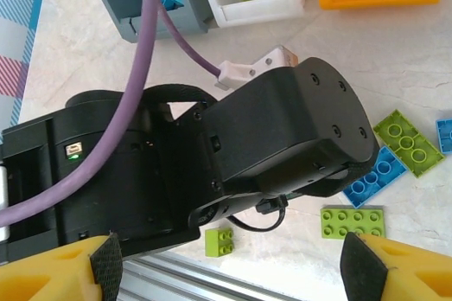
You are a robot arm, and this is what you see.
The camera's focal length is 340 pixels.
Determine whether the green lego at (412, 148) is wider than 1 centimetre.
yes
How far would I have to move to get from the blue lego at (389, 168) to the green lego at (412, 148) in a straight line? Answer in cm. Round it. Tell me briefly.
From the blue lego at (389, 168) to the green lego at (412, 148) it is 3 centimetres.
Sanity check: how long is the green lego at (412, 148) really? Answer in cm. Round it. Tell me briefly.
The estimated length of the green lego at (412, 148) is 6 centimetres.
